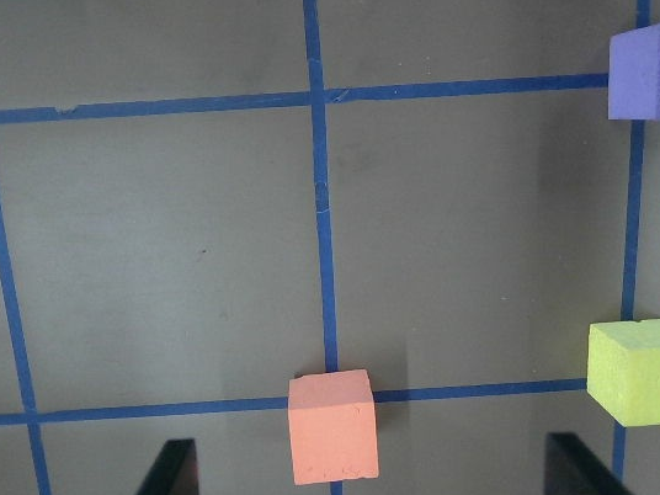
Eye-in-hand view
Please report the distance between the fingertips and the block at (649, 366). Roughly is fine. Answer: 32 centimetres.
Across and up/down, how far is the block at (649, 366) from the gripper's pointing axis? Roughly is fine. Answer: Right: 21 centimetres, down: 5 centimetres.
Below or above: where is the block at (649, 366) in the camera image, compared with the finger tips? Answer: Above.
